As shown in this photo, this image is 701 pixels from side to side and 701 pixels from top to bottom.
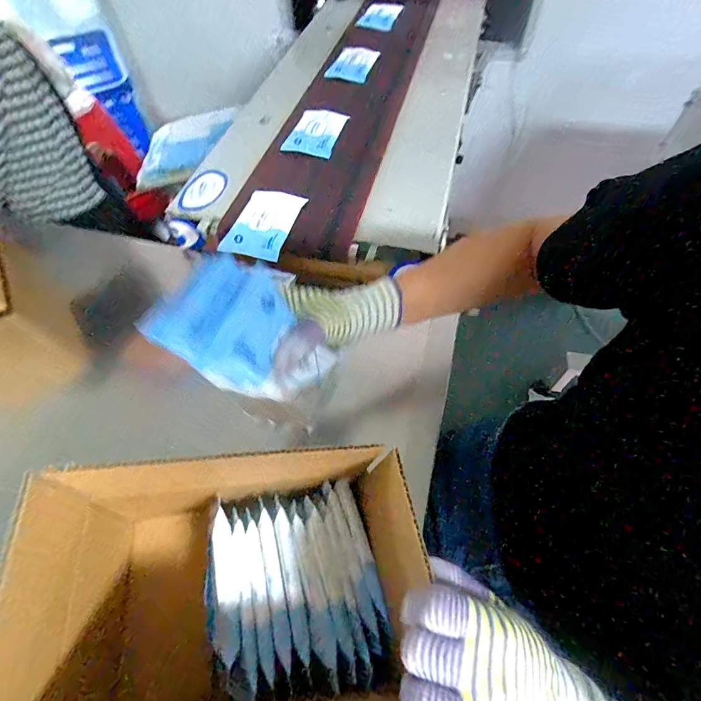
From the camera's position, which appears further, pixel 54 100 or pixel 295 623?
pixel 54 100

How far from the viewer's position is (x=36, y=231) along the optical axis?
32.70 inches

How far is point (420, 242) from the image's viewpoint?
559 mm

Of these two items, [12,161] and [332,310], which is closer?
[332,310]

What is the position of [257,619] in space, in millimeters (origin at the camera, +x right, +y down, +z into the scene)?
(-72, 207, 304)

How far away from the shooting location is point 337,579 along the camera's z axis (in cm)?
32.4

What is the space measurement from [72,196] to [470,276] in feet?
2.983

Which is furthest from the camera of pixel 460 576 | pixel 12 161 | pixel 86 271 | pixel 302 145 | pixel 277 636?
pixel 86 271

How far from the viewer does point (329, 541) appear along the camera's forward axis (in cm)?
33.6

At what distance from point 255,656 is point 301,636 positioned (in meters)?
0.035

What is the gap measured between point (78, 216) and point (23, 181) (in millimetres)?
108

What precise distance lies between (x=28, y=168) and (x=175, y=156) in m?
0.431

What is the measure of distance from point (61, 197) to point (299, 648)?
0.979 m

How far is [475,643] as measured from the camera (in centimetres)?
21.2

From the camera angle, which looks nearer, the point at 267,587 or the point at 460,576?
the point at 460,576

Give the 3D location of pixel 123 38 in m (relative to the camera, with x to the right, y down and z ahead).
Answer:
(-1.149, -1.581, 1.914)

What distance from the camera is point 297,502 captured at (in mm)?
345

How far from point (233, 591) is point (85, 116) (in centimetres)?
247.8

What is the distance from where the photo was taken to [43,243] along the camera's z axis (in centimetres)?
84.3

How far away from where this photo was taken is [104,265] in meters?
0.931

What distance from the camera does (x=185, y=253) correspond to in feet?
2.323

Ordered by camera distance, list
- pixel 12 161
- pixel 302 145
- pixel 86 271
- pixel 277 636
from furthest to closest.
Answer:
pixel 86 271
pixel 12 161
pixel 302 145
pixel 277 636

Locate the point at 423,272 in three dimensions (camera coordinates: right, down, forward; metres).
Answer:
(0.078, -0.084, 0.412)
